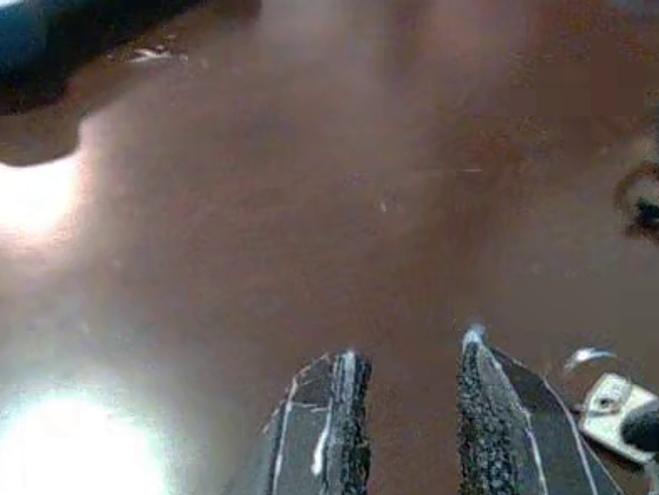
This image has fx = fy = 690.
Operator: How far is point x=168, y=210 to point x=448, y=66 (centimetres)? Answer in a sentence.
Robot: The distance from point x=168, y=210 to point x=448, y=66 is 16.0cm.
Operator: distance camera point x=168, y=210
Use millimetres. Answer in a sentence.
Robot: The depth of point x=168, y=210 is 239mm.
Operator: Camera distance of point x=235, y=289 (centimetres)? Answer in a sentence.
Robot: Along the camera's viewing axis, point x=235, y=289 is 21.5cm out.
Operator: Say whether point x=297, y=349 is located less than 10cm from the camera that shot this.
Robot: no
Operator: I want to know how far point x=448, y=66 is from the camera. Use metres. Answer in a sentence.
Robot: The distance from the camera to point x=448, y=66 is 0.327m.
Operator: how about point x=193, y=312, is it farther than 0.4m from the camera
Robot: no
